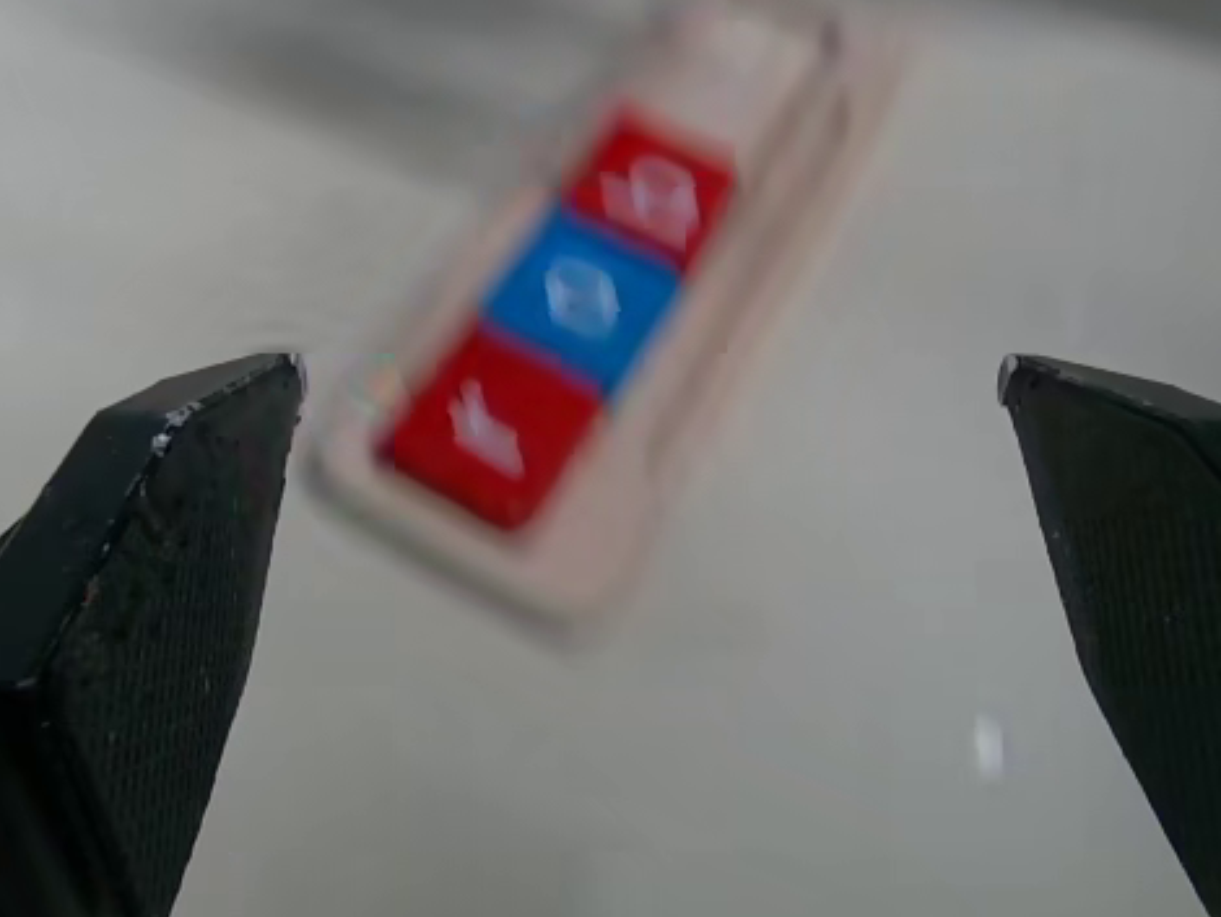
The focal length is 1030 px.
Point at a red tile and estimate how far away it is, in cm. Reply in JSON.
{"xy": [489, 435], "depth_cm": 18.6}
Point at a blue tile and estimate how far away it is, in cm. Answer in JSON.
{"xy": [580, 297], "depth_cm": 20.3}
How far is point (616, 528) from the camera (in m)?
0.182
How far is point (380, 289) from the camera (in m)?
0.209
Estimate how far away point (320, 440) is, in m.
0.188
